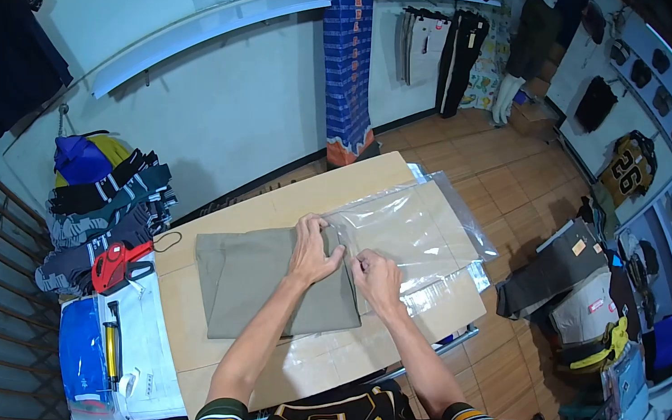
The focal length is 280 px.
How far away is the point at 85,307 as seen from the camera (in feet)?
1.765

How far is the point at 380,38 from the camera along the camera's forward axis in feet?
5.306

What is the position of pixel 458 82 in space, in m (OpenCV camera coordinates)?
(1.045, -1.083, 1.991)

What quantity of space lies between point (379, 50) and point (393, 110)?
0.488 meters

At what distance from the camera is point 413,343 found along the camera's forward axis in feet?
1.443

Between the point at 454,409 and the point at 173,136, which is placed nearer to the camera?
the point at 454,409

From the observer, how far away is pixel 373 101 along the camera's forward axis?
6.141 ft

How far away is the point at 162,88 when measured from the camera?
3.886 ft

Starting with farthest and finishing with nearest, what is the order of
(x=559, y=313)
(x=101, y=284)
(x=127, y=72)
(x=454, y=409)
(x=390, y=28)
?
1. (x=390, y=28)
2. (x=559, y=313)
3. (x=127, y=72)
4. (x=101, y=284)
5. (x=454, y=409)

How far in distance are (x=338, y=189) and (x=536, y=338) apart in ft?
5.631

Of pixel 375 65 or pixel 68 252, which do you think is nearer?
pixel 68 252

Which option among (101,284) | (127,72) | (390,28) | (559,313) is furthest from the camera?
(390,28)

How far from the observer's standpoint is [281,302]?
1.621 feet

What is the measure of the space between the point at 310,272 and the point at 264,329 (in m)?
0.159

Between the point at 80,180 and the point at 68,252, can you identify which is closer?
the point at 68,252

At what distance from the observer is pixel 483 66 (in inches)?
83.24

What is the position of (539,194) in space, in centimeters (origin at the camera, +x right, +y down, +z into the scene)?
(167.2, -17.6, 181.7)

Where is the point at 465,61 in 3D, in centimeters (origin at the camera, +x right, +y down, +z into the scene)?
(104.6, -119.3, 180.2)

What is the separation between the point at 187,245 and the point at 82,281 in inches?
17.43

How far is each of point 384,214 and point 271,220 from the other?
283mm

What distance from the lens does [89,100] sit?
951 millimetres

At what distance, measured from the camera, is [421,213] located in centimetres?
69.1

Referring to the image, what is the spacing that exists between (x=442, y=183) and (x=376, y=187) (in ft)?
0.651
